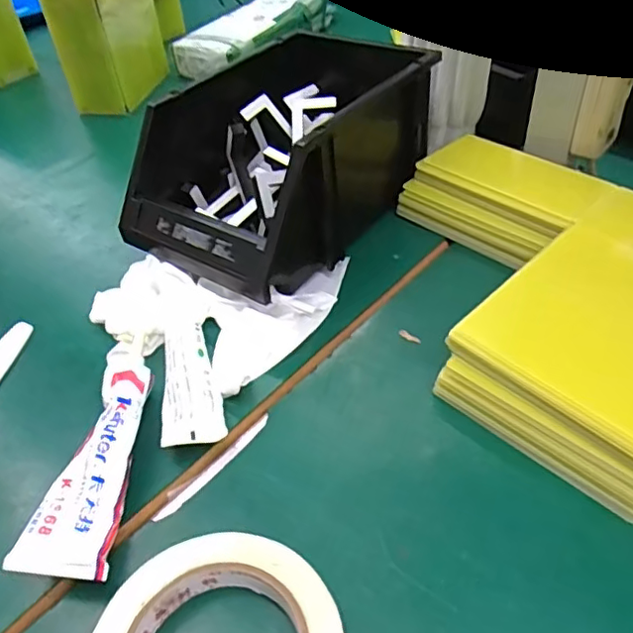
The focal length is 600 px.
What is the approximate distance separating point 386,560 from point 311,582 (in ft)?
0.159

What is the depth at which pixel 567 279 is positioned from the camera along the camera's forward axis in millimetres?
395

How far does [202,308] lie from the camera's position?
1.467ft

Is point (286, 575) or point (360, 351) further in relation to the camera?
point (360, 351)

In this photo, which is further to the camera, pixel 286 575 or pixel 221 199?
pixel 221 199

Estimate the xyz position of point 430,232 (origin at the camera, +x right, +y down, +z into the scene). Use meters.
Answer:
(0.098, -0.073, 0.513)

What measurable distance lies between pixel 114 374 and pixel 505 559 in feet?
0.825

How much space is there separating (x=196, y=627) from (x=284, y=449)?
10.9 cm

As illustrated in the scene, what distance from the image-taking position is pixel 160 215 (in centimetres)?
46.0

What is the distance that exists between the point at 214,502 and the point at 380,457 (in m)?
0.102

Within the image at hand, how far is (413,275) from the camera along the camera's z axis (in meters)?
0.475

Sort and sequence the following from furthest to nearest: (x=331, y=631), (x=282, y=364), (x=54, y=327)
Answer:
(x=54, y=327)
(x=282, y=364)
(x=331, y=631)

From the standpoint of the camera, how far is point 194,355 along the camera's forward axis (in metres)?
0.403

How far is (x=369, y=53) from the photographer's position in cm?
55.3

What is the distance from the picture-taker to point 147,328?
42.9 centimetres

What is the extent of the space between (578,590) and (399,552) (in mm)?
90

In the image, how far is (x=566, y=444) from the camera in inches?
13.22

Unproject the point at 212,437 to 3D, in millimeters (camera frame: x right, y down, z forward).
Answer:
(-64, 74, 366)

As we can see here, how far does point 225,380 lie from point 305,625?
167mm

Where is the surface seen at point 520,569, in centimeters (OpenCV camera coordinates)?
(10.6, 13.1, 30.8)

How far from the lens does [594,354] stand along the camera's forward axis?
36.8 cm

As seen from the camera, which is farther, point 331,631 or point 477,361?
point 477,361

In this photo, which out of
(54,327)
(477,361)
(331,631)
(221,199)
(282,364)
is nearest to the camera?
(331,631)
